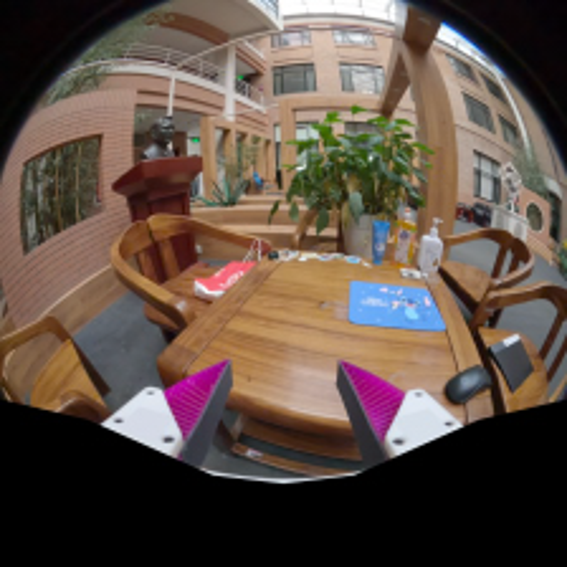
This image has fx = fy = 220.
Operator: Which lies at a shorter distance from the camera: the spot at pixel (348, 178) or the spot at pixel (287, 117)? Format: JSON
Robot: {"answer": "spot at pixel (348, 178)"}
Operator: Which of the two, the spot at pixel (277, 221) or the spot at pixel (272, 282), is further from the camera? Format: JSON
Robot: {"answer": "spot at pixel (277, 221)"}
Operator: Estimate depth: the spot at pixel (353, 459). Use mm. Format: JSON
Robot: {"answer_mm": 558}
Operator: Work out how far the spot at pixel (396, 282) is from the camera's viewpoint. Use mm. Format: JSON
Robot: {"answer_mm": 646}
Operator: From this vantage point, how far off is the spot at pixel (348, 168)? Use mm. Format: JSON
Robot: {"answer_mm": 1018}
